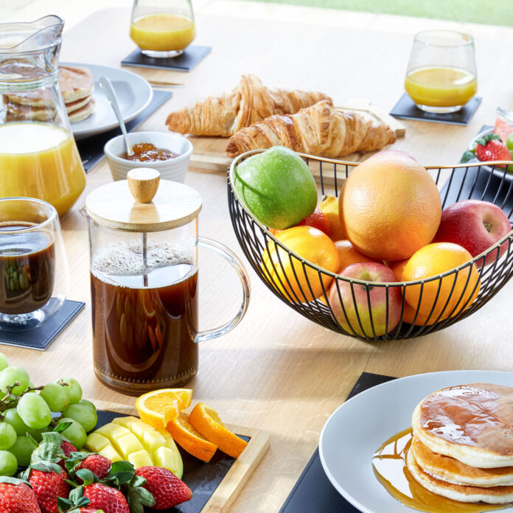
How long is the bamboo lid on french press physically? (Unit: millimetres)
95 millimeters
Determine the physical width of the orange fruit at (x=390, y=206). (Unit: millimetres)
98 millimeters
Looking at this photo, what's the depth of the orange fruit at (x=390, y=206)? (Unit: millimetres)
1085 millimeters
